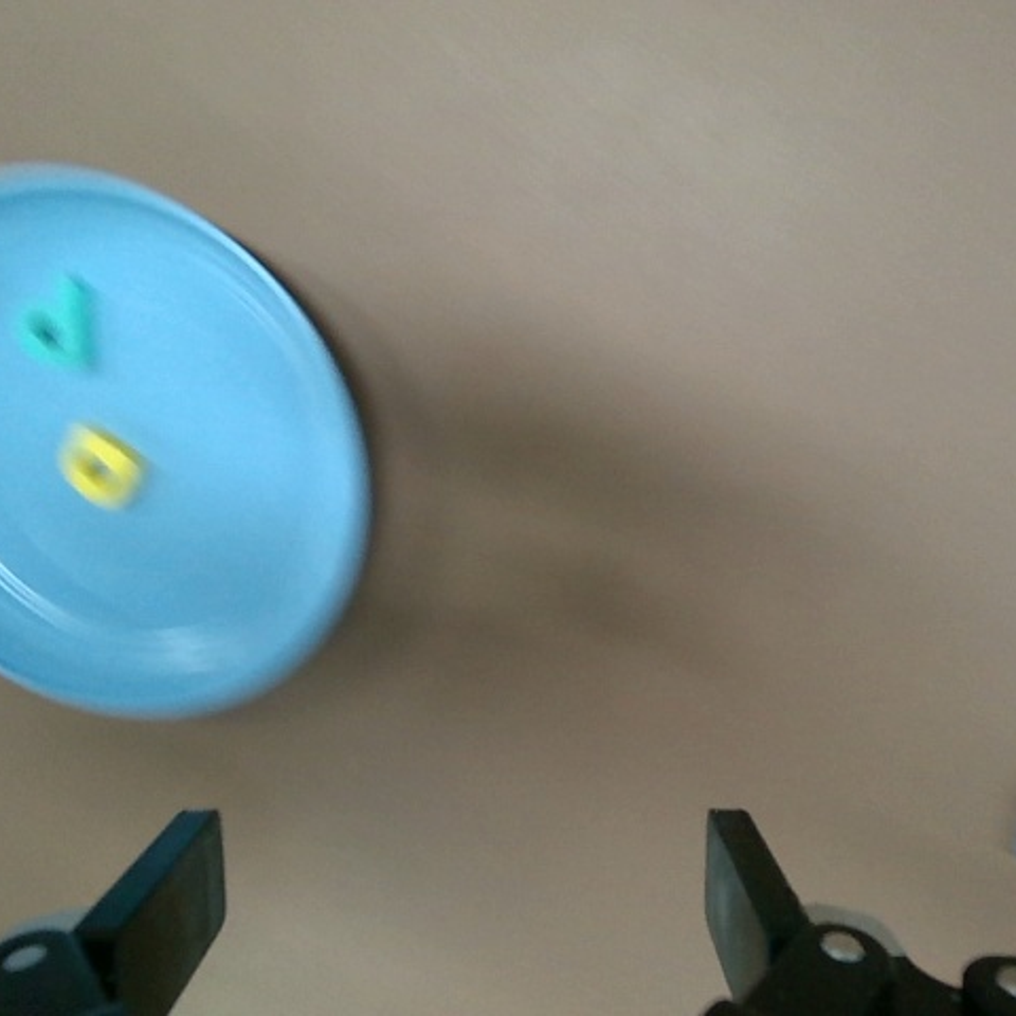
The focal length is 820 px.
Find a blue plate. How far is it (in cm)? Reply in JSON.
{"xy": [236, 614], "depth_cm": 32.3}
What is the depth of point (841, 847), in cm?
34.2
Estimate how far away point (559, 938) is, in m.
0.368
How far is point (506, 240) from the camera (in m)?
0.282
